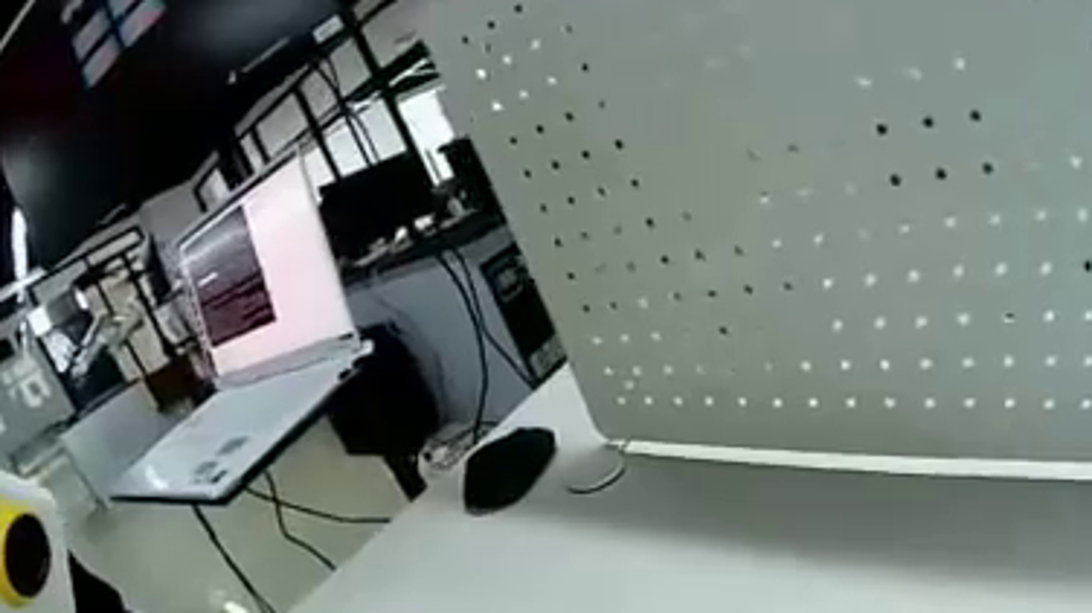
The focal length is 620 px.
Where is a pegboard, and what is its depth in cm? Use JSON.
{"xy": [861, 175], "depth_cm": 24.7}
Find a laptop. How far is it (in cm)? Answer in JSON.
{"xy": [259, 277], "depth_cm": 74.6}
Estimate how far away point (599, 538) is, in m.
0.41
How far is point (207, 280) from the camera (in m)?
0.82
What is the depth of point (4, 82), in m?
0.63
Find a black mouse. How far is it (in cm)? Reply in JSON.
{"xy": [498, 475], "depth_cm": 52.5}
